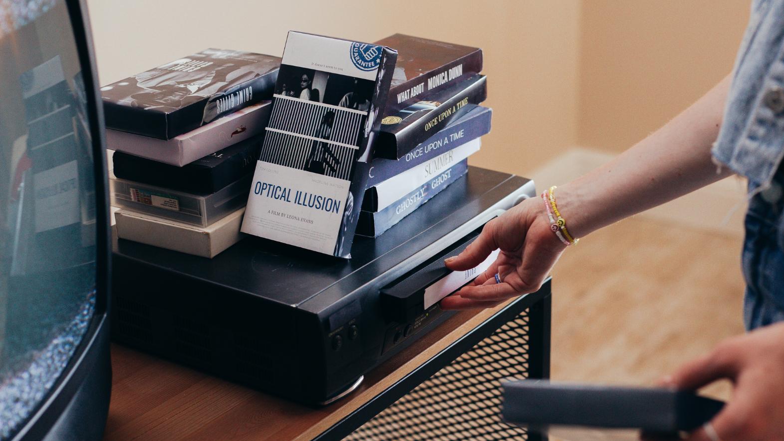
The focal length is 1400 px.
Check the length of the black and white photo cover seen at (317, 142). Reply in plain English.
Estimated 0.19 meters.
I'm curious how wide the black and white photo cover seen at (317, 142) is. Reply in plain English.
Something like 0.09 meters.
